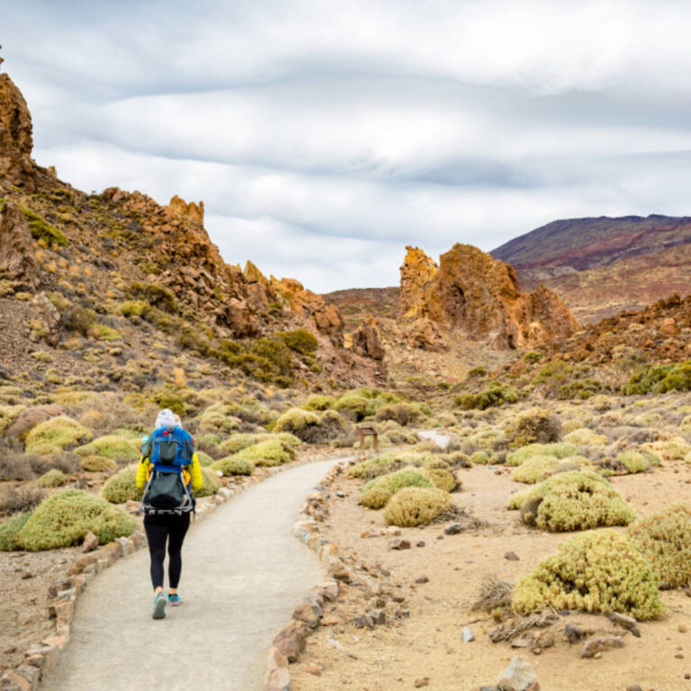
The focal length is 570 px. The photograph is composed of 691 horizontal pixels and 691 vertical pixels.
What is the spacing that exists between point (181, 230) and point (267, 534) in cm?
4039

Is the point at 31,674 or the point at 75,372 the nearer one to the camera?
the point at 31,674

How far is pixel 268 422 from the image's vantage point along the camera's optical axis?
2689cm

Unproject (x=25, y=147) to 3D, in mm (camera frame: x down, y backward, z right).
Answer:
(-14561, -41719, -23477)

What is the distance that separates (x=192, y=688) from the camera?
13.9 ft

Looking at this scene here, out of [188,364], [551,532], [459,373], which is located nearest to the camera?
[551,532]

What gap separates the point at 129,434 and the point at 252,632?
1499 cm

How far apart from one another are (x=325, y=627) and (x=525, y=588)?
6.43 ft

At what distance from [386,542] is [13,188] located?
40754mm

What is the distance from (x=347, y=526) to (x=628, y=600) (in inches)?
236

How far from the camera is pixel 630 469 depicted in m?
13.2

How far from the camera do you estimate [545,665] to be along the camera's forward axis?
13.9 ft

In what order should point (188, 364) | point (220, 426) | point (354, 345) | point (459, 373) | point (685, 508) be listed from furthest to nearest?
point (459, 373) > point (354, 345) > point (188, 364) > point (220, 426) > point (685, 508)

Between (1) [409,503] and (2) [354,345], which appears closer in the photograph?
(1) [409,503]

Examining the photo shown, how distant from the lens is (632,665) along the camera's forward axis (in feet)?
13.2

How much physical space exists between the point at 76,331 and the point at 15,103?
21385 mm

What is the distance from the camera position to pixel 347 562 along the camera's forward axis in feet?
24.6

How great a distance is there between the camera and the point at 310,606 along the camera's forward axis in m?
5.57

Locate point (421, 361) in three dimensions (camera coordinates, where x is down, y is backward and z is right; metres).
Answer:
(1.98, -71.38, 9.55)

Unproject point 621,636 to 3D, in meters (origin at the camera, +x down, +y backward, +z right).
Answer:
(2.33, -4.56, 2.21)

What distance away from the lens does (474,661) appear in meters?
4.56

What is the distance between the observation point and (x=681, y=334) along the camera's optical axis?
37.2 m

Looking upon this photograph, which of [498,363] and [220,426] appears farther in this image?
[498,363]
